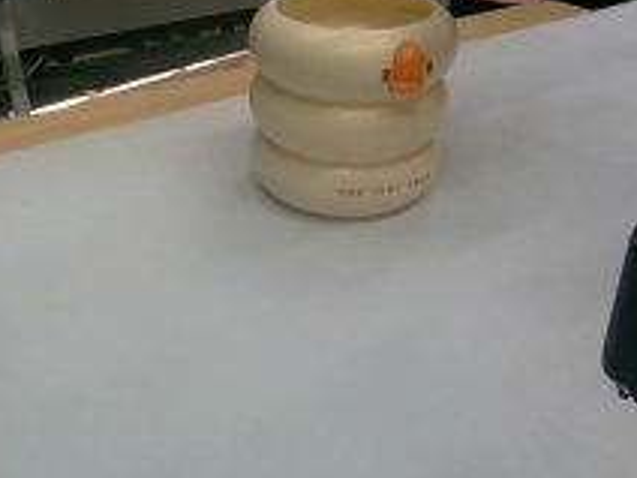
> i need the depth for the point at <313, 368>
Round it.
That's 26 centimetres.
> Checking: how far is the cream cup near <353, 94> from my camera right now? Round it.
Estimated at 30 centimetres.
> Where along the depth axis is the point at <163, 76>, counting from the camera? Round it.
Somewhere near 200 centimetres.
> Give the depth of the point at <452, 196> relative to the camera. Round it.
Roughly 37 centimetres from the viewpoint.
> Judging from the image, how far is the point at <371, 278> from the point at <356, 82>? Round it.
Roughly 9 centimetres.
